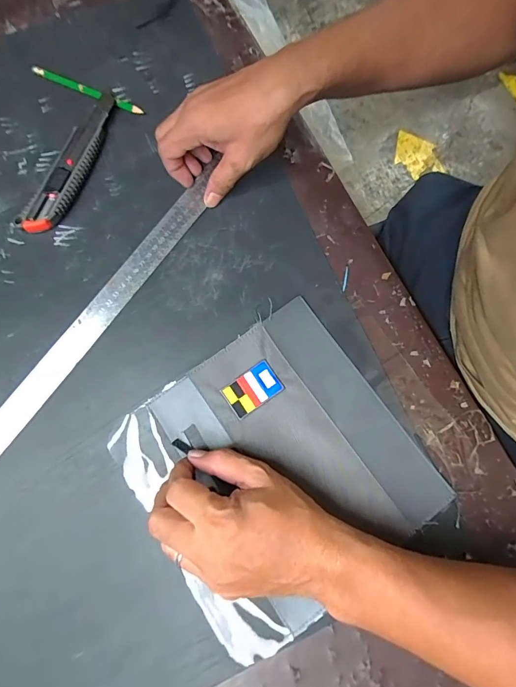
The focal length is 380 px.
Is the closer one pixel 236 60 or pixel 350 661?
pixel 350 661

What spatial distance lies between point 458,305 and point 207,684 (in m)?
0.398

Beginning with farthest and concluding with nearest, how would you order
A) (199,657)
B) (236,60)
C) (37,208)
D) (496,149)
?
(496,149) > (236,60) > (37,208) > (199,657)

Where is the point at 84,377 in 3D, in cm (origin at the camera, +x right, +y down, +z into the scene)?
(-15.8, 2.8, 34.9)

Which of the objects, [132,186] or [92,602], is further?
[132,186]

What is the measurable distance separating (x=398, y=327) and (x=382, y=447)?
113 millimetres

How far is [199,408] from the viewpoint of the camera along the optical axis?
13.59 inches

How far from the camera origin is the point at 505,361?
327mm

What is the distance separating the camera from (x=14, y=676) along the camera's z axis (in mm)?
311

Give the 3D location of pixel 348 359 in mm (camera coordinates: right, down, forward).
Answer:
(84, 12, 355)

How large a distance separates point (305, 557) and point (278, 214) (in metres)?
0.298

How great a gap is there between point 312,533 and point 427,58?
15.40 inches

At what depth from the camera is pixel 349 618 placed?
0.273 metres

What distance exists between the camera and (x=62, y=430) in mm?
343

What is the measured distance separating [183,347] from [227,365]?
46mm

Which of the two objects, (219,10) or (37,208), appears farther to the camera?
(219,10)

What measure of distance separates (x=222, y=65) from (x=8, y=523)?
507 mm

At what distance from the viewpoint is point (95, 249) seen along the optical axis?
1.216 feet

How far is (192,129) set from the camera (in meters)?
0.313

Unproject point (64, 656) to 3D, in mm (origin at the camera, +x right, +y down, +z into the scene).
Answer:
(-151, 241, 316)

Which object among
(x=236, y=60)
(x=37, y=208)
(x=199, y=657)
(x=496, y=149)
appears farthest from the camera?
(x=496, y=149)

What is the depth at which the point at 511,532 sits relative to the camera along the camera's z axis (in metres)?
0.337

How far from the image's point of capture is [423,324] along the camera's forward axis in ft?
1.212
